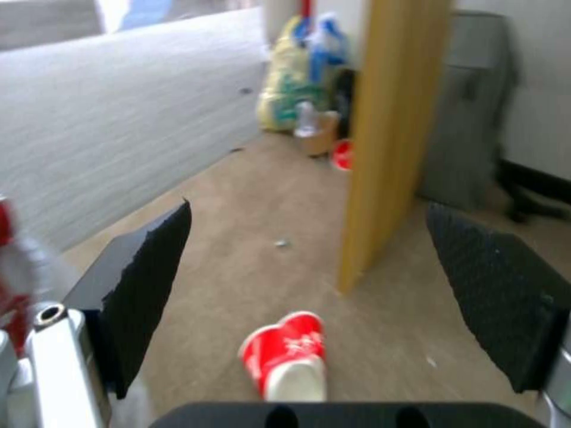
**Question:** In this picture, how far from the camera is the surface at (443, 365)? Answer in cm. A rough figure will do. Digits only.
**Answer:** 50

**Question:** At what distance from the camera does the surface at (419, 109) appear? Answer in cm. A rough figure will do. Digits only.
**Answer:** 65

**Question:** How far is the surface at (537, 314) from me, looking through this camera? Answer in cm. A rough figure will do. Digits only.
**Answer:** 7

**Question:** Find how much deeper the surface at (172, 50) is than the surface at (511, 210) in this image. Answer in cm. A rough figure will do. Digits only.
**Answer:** 128

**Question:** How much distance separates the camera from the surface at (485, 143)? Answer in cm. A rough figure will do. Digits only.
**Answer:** 73

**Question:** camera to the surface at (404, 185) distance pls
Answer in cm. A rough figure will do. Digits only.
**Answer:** 72

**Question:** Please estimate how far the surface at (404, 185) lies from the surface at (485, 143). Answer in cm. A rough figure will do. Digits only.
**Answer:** 23

